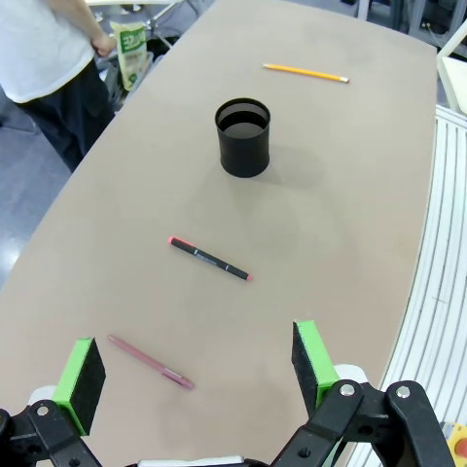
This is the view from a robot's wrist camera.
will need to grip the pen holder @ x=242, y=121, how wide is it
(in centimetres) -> The width of the pen holder @ x=242, y=121 is 7.1 cm.
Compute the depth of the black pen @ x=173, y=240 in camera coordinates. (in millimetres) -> The black pen @ x=173, y=240 lies at roughly 532 mm from the camera.
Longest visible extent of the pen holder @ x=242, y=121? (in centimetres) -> At full length, the pen holder @ x=242, y=121 measures close to 12.6 cm.
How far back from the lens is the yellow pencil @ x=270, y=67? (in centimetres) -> Seen from the camera, the yellow pencil @ x=270, y=67 lies at a depth of 66.1 cm.
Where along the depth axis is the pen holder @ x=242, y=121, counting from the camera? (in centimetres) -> The camera is separated from the pen holder @ x=242, y=121 by 54.1 cm.
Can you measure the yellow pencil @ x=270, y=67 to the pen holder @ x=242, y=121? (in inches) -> Straight-line distance, the yellow pencil @ x=270, y=67 to the pen holder @ x=242, y=121: 8.8 in.
